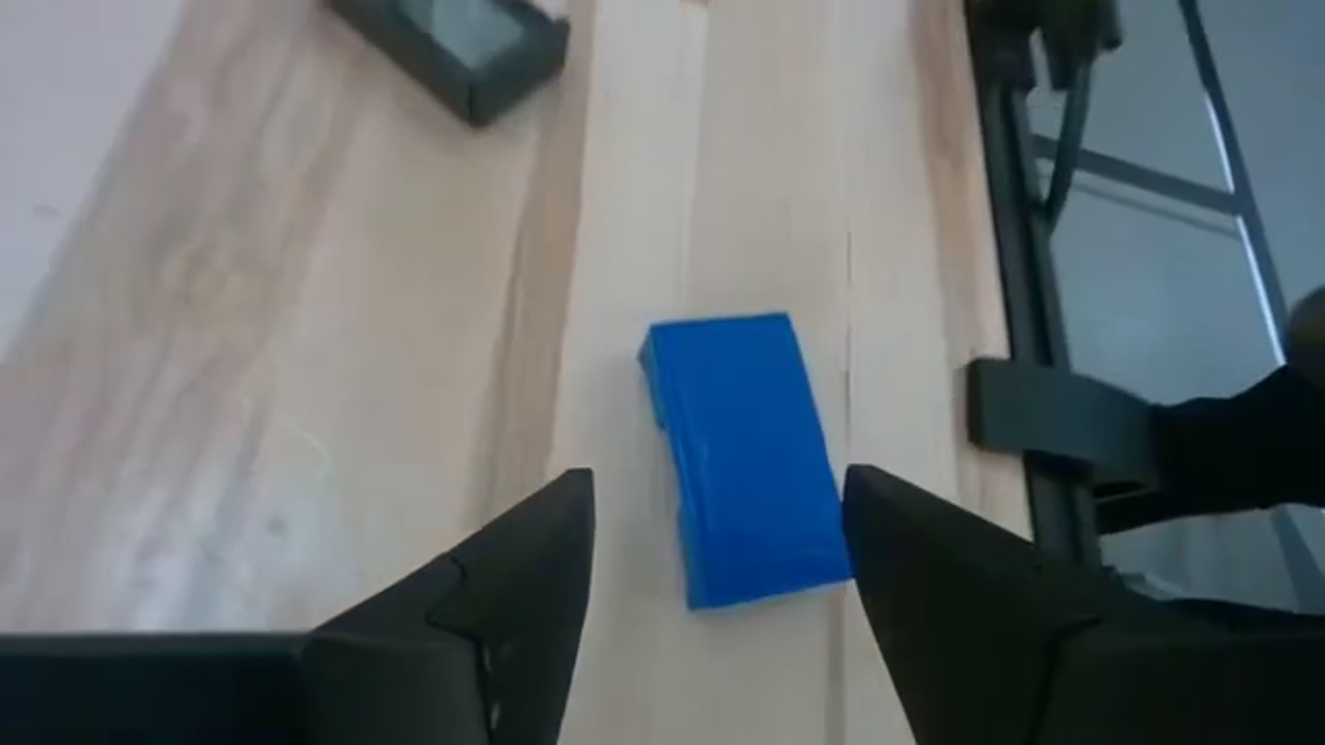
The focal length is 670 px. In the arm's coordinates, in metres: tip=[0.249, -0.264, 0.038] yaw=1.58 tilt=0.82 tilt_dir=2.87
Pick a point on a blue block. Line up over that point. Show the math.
Blue block: at (746, 456)
Spot straight below the gripper: (642, 556)
Offset right in the image ≈ 0.019 m
Offset up in the image ≈ 0.020 m
Image right, in the arm's axes = (cos(yaw), sin(yaw)) = (cos(1.58), sin(1.58)) = (-0.009, 1.000)
Image up, in the arm's axes = (-sin(yaw), cos(yaw)) = (-1.000, -0.009)
Move = offset right × image right + offset up × image up = 0.019 × (-0.009, 1.000) + 0.020 × (-1.000, -0.009) = (-0.020, 0.019) m
Target = tip + move = (0.249, -0.264) + (-0.020, 0.019) = (0.229, -0.245) m
Distance to move = √((-0.020)² + 0.019²) = 0.028 m
Lined up to begin with (within 0.02 m)? 0.028 ≥ 0.02, so no
